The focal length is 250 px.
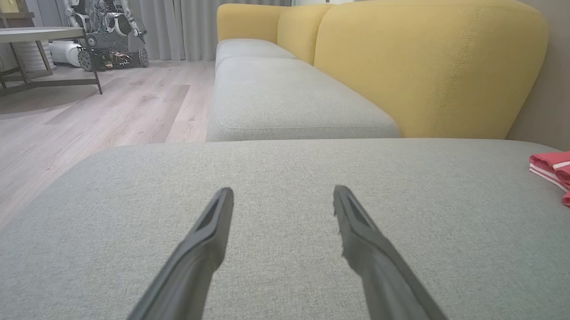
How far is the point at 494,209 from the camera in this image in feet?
1.07

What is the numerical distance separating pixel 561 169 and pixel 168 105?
76.39 inches

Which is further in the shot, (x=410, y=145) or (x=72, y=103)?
(x=72, y=103)

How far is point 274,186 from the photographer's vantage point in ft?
1.14

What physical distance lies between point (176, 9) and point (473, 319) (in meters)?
3.90

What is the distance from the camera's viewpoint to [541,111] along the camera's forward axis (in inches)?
27.54

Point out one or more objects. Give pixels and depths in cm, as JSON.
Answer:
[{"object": "low table", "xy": [12, 37], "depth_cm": 135.9}]

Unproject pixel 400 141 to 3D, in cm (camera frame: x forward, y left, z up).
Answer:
(53.3, -24.1, 3.8)

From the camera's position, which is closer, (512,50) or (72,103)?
(512,50)

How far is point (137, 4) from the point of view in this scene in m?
3.06

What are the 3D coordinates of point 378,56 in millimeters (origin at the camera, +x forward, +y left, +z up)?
(937, -339, 377)

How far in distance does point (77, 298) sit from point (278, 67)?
1198 millimetres

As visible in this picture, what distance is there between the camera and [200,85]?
229.0 centimetres

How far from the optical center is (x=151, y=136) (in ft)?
4.36

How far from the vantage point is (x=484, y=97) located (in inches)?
26.53

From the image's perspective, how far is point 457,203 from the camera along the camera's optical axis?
1.098ft

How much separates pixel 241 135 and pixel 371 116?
1.258 ft

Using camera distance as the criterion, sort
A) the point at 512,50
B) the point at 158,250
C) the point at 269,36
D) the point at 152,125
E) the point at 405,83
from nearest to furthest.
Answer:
the point at 158,250
the point at 512,50
the point at 405,83
the point at 152,125
the point at 269,36
